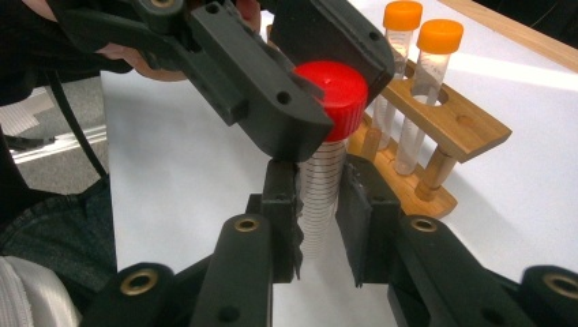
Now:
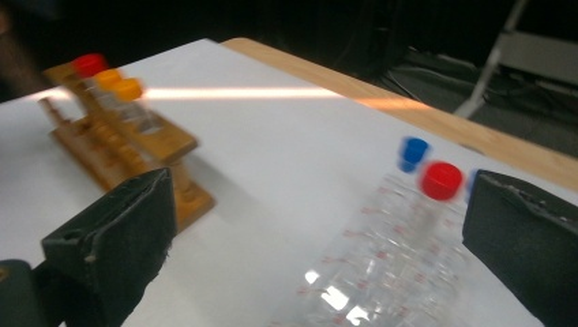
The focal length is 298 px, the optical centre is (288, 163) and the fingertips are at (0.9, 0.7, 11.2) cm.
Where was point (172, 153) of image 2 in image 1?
[480, 146]
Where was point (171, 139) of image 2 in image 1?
[470, 123]
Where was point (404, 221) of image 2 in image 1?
out of view
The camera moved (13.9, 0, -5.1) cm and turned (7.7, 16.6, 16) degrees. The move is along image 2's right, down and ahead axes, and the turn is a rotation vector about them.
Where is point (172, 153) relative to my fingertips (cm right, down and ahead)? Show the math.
In image 1: (480, 146)
Lens distortion: small
Corrected for the turn = (480, 146) rotated by (-7.7, -16.6, -16) degrees = (369, 151)
Disparity in x = 369 - 172 = 197 px
Pixels from centre = 369 - 288 = 81 px
Depth = (focal length · move right - pixels from centre · move ahead) / disparity = (298 · 13.9 - 81 · (-5.1)) / 197 = (4142.2 - (-413.1)) / 197 = 4555.3 / 197 = 23.1 cm
Right of the camera = (x - centre x) · depth / focal length = (172 - 288) · 23.1 / 298 = -9.0 cm
Down from the camera = (y - centre y) · depth / focal length = (153 - 163) · 23.1 / 298 = -0.8 cm
Offset = (right, down, depth) - fingertips = (-9.0, -0.8, 23.1) - (0.9, 0.7, 11.2) = (-9.9, -1.5, 11.9) cm
Is that point where the fingertips would close? no
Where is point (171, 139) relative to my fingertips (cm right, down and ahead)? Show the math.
In image 1: (470, 123)
Lens distortion: small
Corrected for the turn = (470, 123) rotated by (-7.7, -16.6, -16) degrees = (356, 134)
Disparity in x = 356 - 171 = 185 px
Pixels from centre = 356 - 288 = 68 px
Depth = (focal length · move right - pixels from centre · move ahead) / disparity = (298 · 13.9 - 68 · (-5.1)) / 185 = (4142.2 - (-346.8)) / 185 = 4489 / 185 = 24.3 cm
Right of the camera = (x - centre x) · depth / focal length = (171 - 288) · 24.3 / 298 = -9.5 cm
Down from the camera = (y - centre y) · depth / focal length = (139 - 163) · 24.3 / 298 = -2.0 cm
Offset = (right, down, depth) - fingertips = (-9.5, -2.0, 24.3) - (0.9, 0.7, 11.2) = (-10.4, -2.7, 13.1) cm
Is that point where the fingertips would close? no
